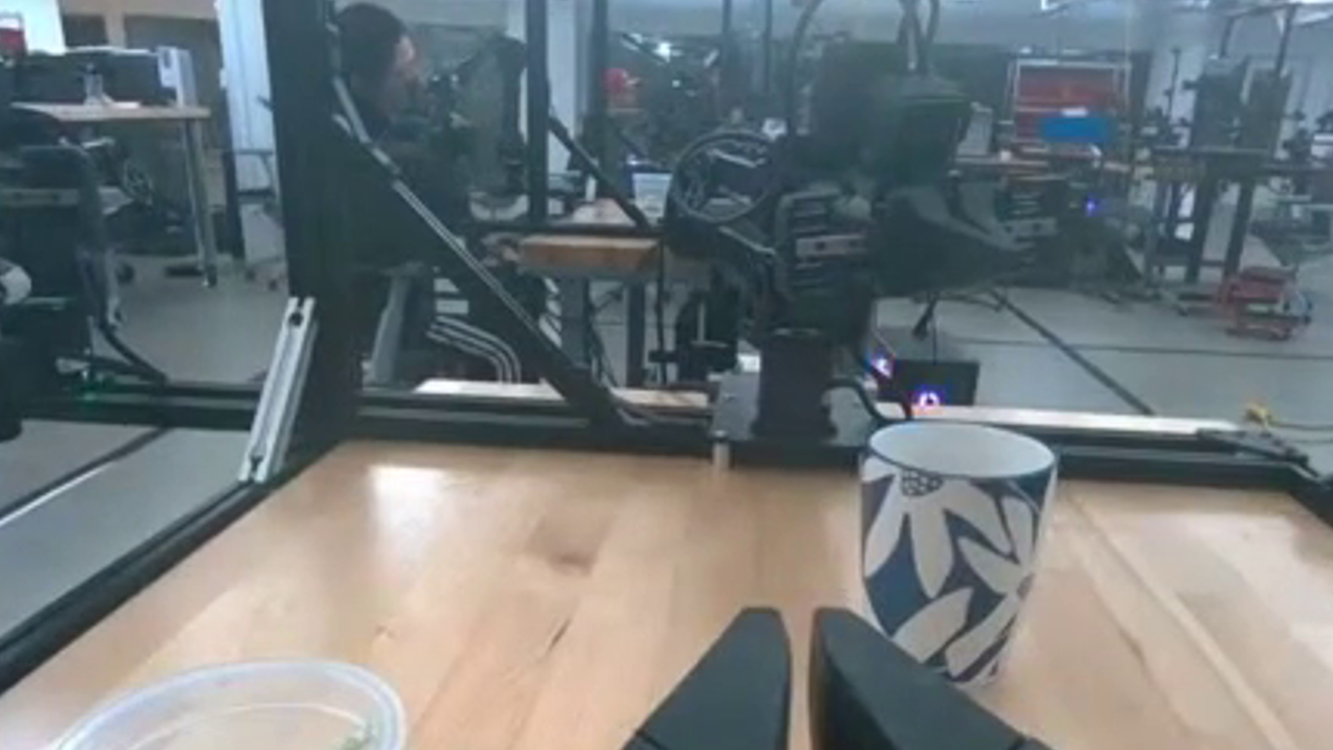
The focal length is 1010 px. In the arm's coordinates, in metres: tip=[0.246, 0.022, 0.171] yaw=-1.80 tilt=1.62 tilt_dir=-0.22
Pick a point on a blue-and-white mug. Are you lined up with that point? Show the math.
Blue-and-white mug: pixel (978, 506)
Going straight down, the gripper lands: below the image
Offset right in the image ≈ 0.109 m
Offset up in the image ≈ 0.303 m
Image right, in the arm's axes = (cos(yaw), sin(yaw)) = (cos(-1.80), sin(-1.80)) = (-0.227, -0.974)
Image up, in the arm's axes = (-sin(yaw), cos(yaw)) = (0.974, -0.227)
Move = offset right × image right + offset up × image up = 0.109 × (-0.227, -0.974) + 0.303 × (0.974, -0.227) = (0.270, -0.175) m
Goal = tip + move = (0.246, 0.022) + (0.270, -0.175) = (0.516, -0.153) m
Distance to move = √(0.270² + (-0.175)²) = 0.322 m
Lined up (within 0.02 m)? 0.322 ≥ 0.02, so no
